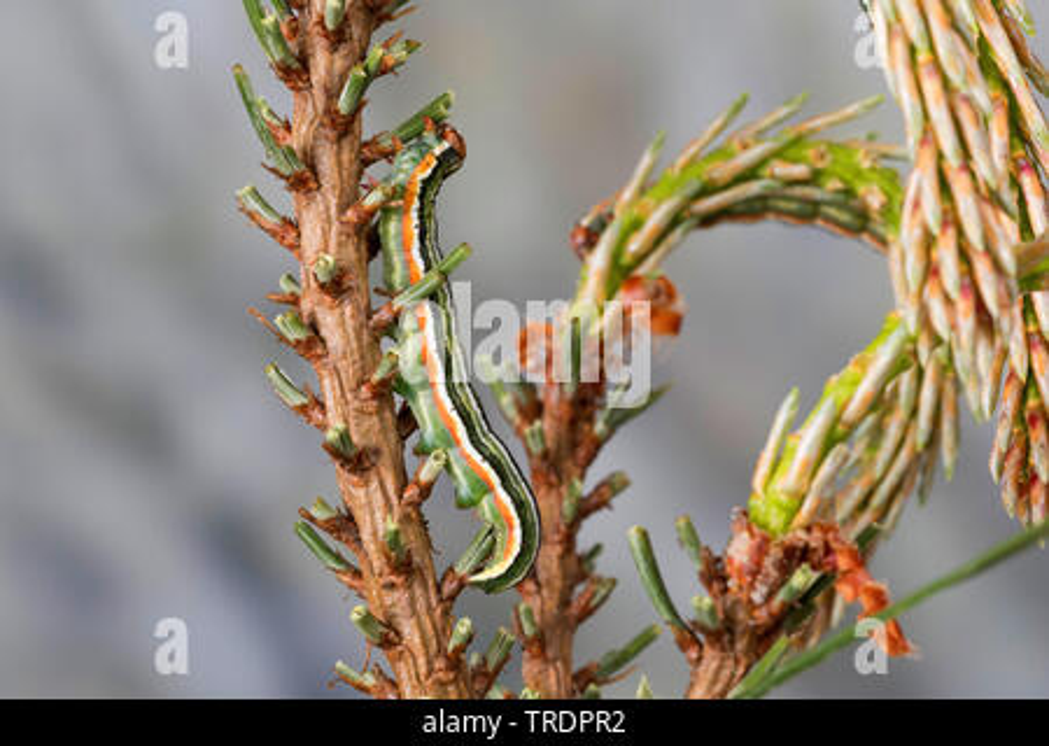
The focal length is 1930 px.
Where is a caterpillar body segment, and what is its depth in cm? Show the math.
Pixel: (446, 367)
Endpoints: (399, 152), (507, 586)
Size in the image = √((507 - 399)² + (586 - 152)²) = 447 px
True size ≈ 3.0 cm
Distance from the camera = focal length · true size / size in the image = 1930 · 3.0 / 447 = 13.0 cm
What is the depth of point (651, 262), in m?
0.149
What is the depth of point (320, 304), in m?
0.124
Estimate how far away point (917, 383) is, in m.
0.139
